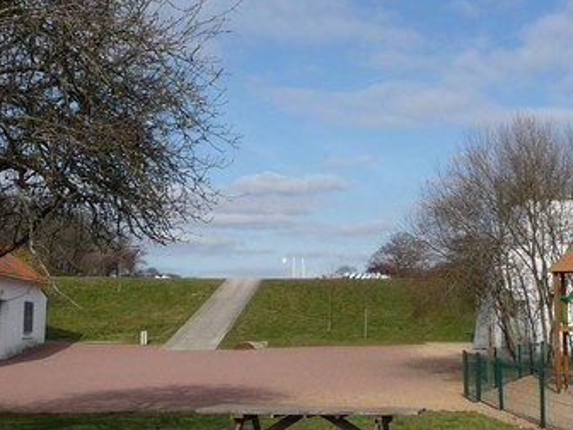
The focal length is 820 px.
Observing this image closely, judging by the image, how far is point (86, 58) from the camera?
8718 mm

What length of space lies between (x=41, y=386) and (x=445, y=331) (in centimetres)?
3092

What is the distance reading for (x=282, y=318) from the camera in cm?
4963

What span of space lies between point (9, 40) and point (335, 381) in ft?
50.5

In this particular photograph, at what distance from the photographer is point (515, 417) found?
14.3 m

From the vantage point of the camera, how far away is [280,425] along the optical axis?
28.3 feet

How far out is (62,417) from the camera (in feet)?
47.8

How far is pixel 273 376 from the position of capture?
79.6ft

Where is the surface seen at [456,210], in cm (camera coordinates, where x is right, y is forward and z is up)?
(464, 2213, 11)

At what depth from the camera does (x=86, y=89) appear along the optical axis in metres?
8.99

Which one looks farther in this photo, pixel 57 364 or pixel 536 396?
pixel 57 364

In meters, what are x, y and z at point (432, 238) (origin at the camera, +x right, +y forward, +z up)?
(4.05, 22.55, -0.64)

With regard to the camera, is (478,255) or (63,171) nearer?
(63,171)

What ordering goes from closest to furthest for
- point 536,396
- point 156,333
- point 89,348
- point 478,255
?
point 536,396, point 478,255, point 89,348, point 156,333

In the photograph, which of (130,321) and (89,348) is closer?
(89,348)

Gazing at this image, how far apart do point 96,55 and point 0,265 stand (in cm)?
2712

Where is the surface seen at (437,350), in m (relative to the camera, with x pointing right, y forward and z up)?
(6.92, 37.24, -6.21)

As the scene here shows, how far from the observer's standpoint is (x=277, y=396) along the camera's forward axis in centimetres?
1834

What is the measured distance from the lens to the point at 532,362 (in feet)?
63.7

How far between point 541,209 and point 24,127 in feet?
54.5

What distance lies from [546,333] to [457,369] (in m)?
4.26

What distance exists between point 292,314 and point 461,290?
29.9 metres

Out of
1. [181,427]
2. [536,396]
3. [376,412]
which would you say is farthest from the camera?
[536,396]
